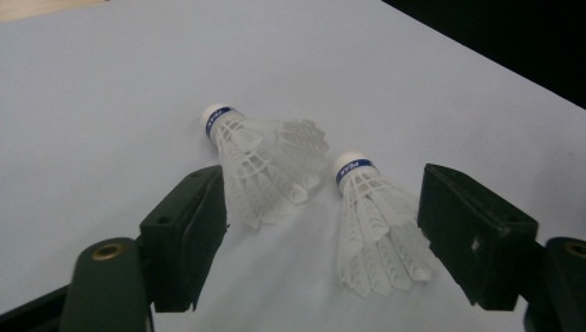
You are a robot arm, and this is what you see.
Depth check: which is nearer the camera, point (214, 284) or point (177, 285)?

point (177, 285)

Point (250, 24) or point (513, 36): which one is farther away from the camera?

point (513, 36)

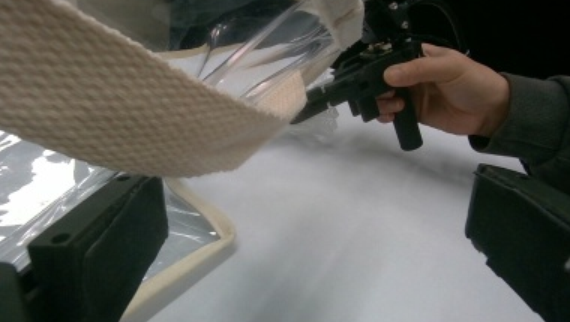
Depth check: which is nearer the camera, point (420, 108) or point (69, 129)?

point (69, 129)

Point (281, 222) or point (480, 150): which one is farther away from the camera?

point (480, 150)

